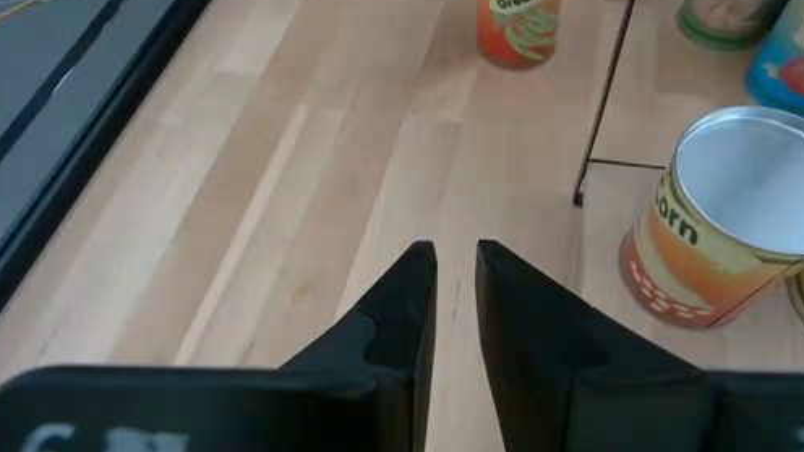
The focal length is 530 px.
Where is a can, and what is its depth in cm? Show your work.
Location: (761, 203)
Opposite edges: (683, 136), (780, 281)
Span in pixels = √((780 − 683)² + (281 − 136)²) = 174 px
Real span ≈ 6.7 cm
Distance = focal length × real span / span in pixels = 530 × 6.7 / 174 = 20.4 cm
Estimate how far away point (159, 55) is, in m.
0.49
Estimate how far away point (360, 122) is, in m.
0.43
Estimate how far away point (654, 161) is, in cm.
37.3
